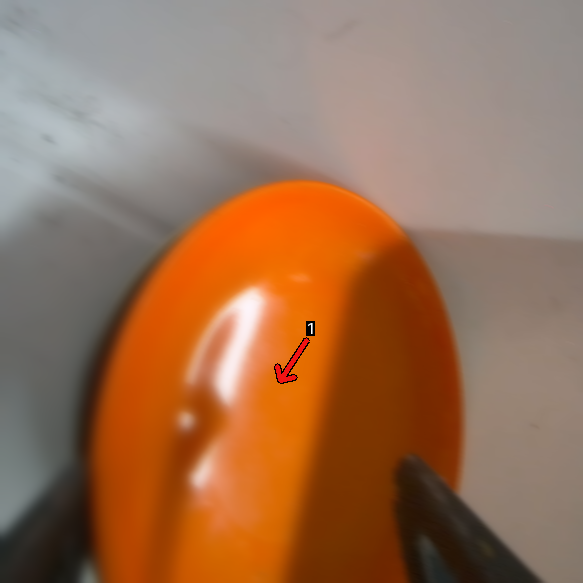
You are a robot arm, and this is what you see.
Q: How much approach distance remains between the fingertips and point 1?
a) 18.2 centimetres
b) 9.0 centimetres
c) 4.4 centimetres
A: c
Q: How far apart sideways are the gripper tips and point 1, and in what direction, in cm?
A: Right: 1.4 centimetres.
